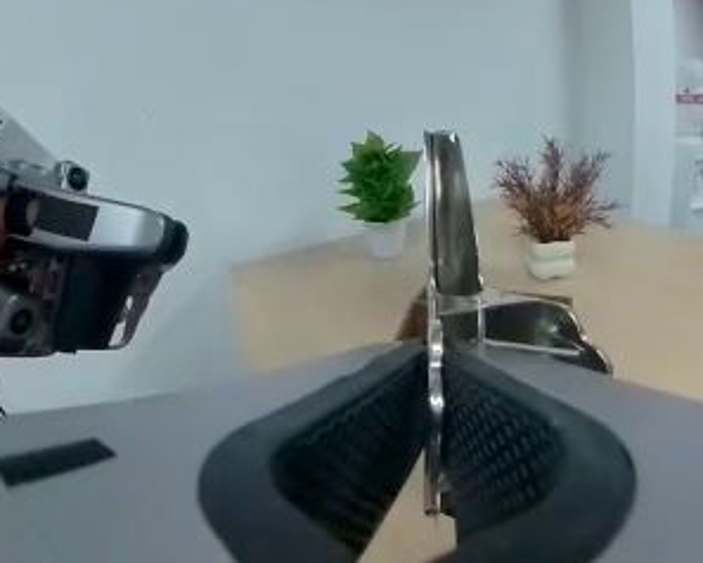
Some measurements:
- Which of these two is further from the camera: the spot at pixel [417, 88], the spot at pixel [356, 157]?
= spot at pixel [417, 88]
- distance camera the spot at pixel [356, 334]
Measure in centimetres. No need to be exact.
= 63
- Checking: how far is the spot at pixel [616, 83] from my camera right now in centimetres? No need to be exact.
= 106
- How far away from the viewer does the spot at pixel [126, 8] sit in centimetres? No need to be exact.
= 63
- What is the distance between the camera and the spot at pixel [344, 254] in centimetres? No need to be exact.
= 94
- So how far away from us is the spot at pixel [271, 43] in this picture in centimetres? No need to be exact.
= 77
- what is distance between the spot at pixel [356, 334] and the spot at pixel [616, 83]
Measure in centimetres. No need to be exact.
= 146
